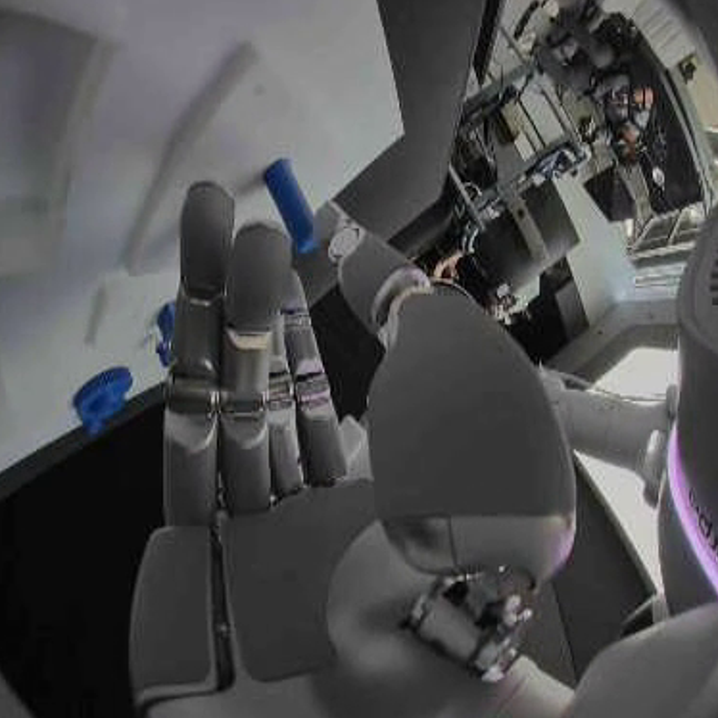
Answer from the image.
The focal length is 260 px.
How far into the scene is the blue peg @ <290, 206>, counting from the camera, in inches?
4.7 in
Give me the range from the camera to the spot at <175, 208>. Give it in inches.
3.8 in
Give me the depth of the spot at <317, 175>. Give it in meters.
0.165 m
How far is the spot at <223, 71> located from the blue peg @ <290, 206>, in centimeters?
6.4 cm
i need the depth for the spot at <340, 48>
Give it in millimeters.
80 mm
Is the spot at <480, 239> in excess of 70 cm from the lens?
yep
